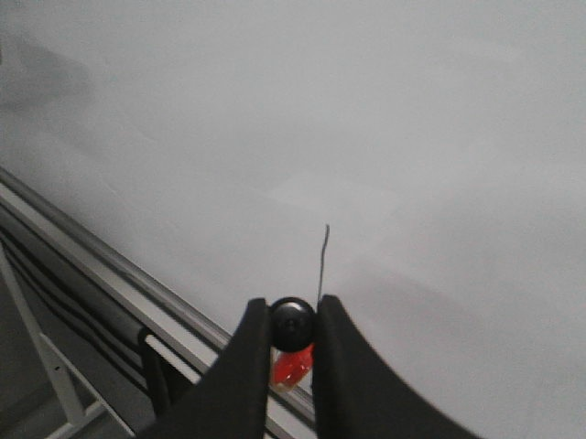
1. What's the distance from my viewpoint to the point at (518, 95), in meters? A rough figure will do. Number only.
0.15
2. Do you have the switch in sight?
no
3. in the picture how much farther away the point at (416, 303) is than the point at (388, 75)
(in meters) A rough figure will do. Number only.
0.04
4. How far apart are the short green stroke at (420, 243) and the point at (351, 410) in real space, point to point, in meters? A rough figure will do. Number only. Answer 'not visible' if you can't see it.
not visible
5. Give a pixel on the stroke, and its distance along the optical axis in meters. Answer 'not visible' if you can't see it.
(322, 261), 0.25 m
